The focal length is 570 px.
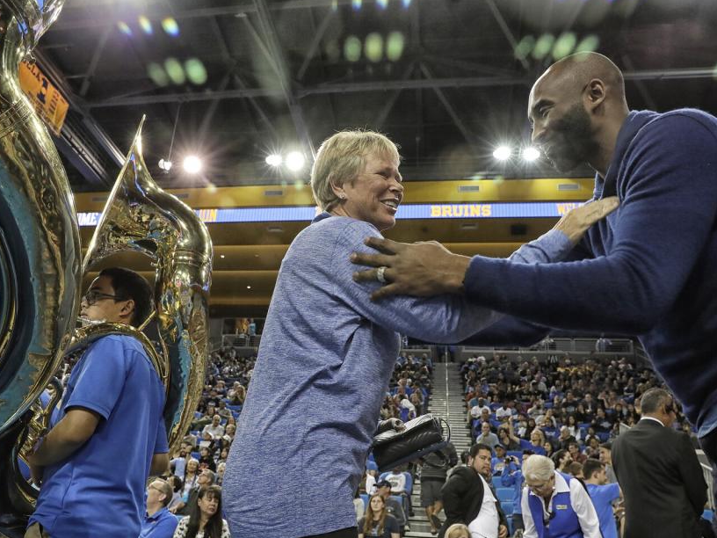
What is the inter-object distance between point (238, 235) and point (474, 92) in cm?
770

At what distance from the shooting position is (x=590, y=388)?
14.9 m

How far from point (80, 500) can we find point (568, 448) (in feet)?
27.4

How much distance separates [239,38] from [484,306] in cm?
1092

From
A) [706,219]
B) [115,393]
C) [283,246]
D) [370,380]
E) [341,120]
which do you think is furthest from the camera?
[283,246]

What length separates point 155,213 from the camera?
1.65 m

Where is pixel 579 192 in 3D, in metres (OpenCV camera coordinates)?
(5.24, -1.82, 13.25)

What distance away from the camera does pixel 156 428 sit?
6.27ft

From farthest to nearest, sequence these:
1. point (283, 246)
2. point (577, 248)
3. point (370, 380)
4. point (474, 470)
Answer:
point (283, 246), point (474, 470), point (577, 248), point (370, 380)

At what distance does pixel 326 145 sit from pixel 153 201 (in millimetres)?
601

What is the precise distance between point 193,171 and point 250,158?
2008 millimetres

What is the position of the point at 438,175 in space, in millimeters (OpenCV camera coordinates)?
(1993, -2338, 14096)

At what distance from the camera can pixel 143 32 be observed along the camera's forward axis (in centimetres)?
1028

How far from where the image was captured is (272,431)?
102 centimetres

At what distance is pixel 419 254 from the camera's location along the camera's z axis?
3.32 ft

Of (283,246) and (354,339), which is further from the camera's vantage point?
(283,246)

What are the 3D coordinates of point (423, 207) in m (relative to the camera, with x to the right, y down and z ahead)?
(1.58, -1.47, 13.57)

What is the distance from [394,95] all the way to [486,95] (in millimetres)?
2040

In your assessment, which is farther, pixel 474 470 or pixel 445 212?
pixel 445 212

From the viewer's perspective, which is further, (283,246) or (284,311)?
(283,246)

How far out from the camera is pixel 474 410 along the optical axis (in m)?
13.2

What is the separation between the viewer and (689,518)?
318 cm

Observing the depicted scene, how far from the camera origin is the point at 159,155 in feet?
47.2
